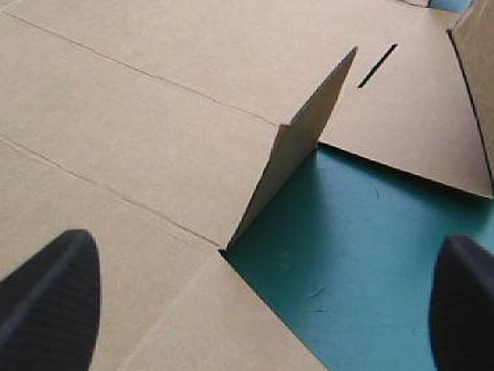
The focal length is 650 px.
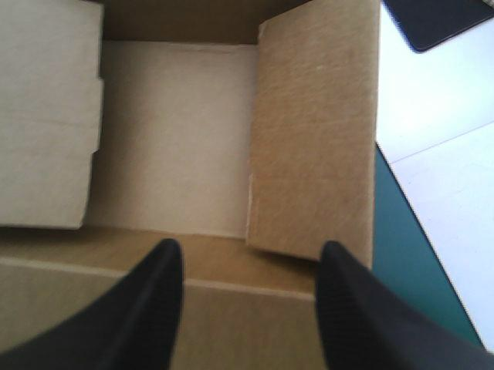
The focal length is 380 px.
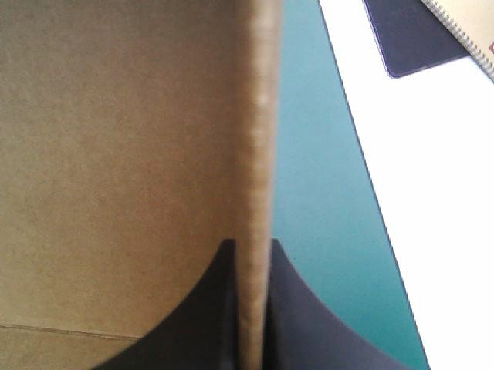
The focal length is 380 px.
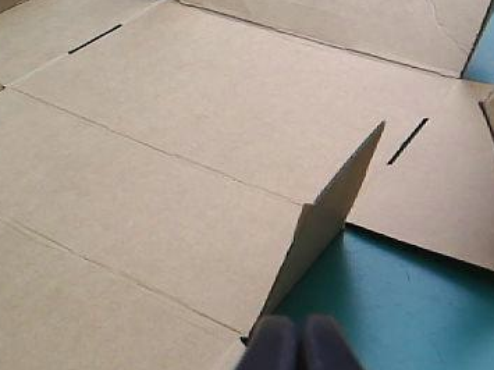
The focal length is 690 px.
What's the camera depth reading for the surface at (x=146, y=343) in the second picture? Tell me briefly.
About 83 mm from the camera.

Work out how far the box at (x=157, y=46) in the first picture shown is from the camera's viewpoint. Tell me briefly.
Approximately 452 mm.

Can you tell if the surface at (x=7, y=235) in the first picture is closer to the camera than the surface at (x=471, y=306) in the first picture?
No

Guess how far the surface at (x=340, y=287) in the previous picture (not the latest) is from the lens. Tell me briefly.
About 309 mm.

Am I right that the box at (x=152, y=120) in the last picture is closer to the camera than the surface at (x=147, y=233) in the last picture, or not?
No

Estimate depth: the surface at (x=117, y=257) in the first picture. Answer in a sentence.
It's about 327 mm away.

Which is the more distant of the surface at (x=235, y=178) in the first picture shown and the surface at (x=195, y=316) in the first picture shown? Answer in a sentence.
The surface at (x=235, y=178) in the first picture shown is farther.

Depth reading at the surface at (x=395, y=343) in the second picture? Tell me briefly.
Roughly 68 mm from the viewpoint.

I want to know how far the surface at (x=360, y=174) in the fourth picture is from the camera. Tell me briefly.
339 mm from the camera.

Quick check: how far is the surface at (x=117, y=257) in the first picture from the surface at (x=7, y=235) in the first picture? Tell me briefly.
roughly 59 mm

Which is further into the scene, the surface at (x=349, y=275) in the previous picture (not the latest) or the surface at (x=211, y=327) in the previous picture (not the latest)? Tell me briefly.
the surface at (x=349, y=275) in the previous picture (not the latest)

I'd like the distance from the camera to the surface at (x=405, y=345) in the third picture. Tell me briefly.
Depth: 308 mm.

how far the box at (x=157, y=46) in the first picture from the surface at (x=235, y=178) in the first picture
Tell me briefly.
Approximately 140 mm.

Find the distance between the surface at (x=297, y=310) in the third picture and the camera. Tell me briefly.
Close to 80 mm.

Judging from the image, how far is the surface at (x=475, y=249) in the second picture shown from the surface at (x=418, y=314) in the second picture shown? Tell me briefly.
Straight line: 405 mm.

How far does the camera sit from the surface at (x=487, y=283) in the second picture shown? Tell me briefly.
About 411 mm from the camera.

